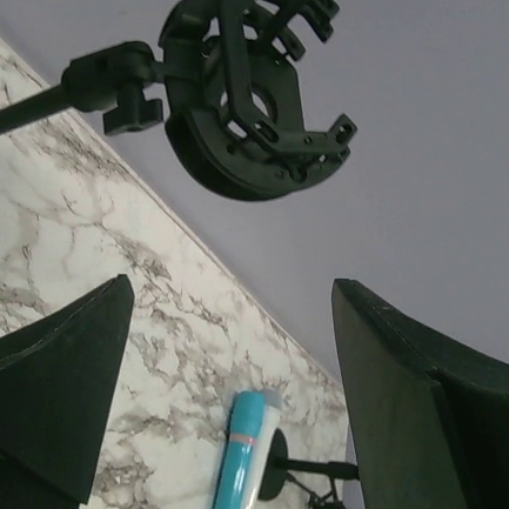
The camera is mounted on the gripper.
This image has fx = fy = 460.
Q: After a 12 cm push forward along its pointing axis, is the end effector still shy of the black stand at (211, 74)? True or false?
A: False.
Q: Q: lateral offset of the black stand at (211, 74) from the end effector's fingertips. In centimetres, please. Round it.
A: Left by 1 cm.
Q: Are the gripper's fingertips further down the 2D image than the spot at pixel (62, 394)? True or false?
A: False.
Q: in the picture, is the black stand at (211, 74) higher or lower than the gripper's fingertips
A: Higher.
